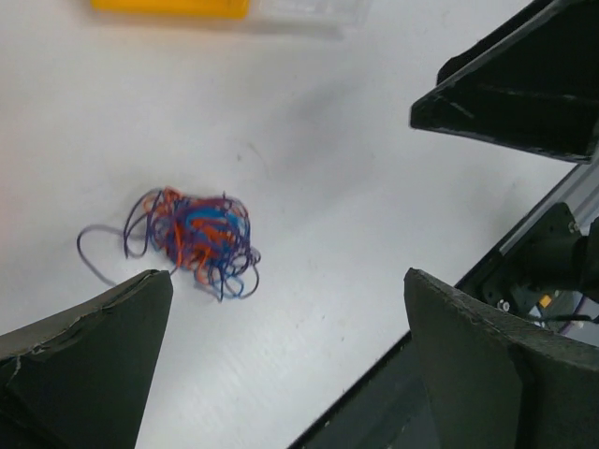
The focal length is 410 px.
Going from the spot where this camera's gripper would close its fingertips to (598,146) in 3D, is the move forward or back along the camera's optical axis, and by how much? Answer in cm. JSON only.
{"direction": "forward", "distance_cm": 2.2}

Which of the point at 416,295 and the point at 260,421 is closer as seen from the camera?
the point at 416,295

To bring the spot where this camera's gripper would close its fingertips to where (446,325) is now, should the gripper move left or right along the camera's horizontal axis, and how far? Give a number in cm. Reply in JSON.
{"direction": "right", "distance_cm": 4.6}

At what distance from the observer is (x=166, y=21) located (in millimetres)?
338

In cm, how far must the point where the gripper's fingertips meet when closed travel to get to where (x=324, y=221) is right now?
23.8

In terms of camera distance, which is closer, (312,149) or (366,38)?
(312,149)

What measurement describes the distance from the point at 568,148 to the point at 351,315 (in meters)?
0.252

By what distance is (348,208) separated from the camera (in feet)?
1.302

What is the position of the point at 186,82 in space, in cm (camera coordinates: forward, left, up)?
(34.0, 9.7, 12.0)

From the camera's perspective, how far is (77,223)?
29.5cm

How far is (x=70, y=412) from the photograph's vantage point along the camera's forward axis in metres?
0.081

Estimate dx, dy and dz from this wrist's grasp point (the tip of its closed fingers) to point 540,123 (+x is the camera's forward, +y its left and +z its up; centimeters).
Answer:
(2.7, -11.1, 6.4)

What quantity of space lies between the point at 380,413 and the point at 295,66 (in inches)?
13.63

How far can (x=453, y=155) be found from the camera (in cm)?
46.5

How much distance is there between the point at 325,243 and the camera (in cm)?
38.2

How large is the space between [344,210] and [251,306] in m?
0.129

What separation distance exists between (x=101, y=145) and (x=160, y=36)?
0.107m

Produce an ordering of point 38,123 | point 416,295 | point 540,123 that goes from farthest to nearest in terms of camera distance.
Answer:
point 38,123
point 540,123
point 416,295

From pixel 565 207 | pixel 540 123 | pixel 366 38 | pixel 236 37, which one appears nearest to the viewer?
pixel 540 123

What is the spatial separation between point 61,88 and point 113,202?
0.094 meters

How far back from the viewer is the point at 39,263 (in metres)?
0.282

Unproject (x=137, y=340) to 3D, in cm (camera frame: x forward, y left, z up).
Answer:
(11.5, 4.8, -3.4)

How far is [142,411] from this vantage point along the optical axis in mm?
120

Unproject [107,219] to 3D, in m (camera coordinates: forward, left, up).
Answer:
(0.304, 0.148, 0.004)

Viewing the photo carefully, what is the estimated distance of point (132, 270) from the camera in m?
0.308

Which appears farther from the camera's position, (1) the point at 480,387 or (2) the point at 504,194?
(2) the point at 504,194

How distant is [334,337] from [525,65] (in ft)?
0.909
